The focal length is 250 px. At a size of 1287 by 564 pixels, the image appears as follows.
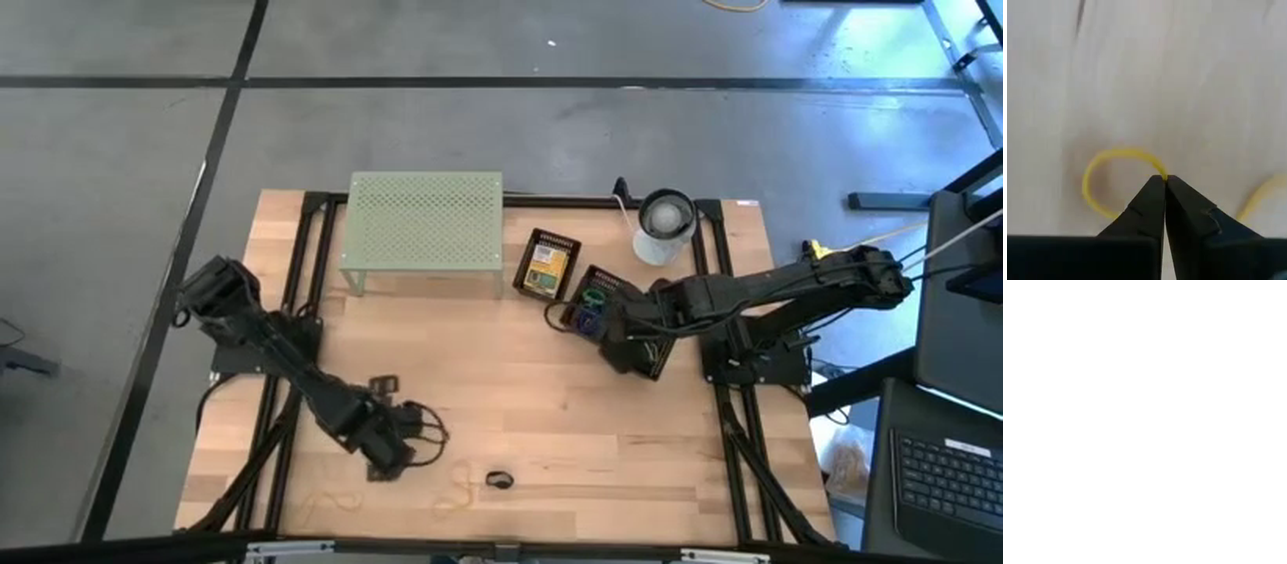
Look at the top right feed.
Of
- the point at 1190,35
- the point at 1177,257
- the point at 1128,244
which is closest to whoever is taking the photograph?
the point at 1128,244

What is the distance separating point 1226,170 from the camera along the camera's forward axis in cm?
12.9

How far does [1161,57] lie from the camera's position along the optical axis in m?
0.12

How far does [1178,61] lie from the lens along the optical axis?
12.3 centimetres

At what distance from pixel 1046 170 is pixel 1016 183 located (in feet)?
0.06

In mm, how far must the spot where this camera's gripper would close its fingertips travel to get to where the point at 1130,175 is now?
26

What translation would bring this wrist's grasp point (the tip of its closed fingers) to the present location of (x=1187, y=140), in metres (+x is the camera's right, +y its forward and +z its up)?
(0.013, 0.018, 0.020)

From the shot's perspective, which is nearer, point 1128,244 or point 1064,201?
point 1128,244

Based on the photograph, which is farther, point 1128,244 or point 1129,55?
point 1129,55

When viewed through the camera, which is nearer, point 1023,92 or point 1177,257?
point 1177,257

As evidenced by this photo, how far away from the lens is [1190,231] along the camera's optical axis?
0.07 meters

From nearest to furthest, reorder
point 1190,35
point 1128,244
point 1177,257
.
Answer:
point 1128,244
point 1177,257
point 1190,35

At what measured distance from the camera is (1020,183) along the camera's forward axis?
13.3 cm

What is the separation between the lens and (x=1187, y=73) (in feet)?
0.41

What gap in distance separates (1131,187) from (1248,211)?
0.205 ft

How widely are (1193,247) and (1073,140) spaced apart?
0.09 m

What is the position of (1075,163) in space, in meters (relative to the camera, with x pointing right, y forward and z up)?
(-0.037, 0.131, -0.012)

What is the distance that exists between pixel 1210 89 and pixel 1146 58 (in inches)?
1.37

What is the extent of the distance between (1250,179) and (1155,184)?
0.06 m

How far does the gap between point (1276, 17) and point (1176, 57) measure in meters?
0.05

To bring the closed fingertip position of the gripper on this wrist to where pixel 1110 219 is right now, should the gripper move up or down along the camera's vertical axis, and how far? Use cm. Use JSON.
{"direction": "down", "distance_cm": 2.3}

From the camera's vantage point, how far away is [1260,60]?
0.401 feet

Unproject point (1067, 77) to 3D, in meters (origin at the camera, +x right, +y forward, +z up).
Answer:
(-0.040, 0.125, 0.032)

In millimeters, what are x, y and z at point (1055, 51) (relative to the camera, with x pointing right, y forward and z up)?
(-46, 124, 44)

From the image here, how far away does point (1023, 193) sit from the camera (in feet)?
0.44

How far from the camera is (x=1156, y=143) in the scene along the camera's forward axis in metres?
0.13

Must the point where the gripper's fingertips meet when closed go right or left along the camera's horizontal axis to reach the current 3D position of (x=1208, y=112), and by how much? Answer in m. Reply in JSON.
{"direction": "right", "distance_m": 0.024}
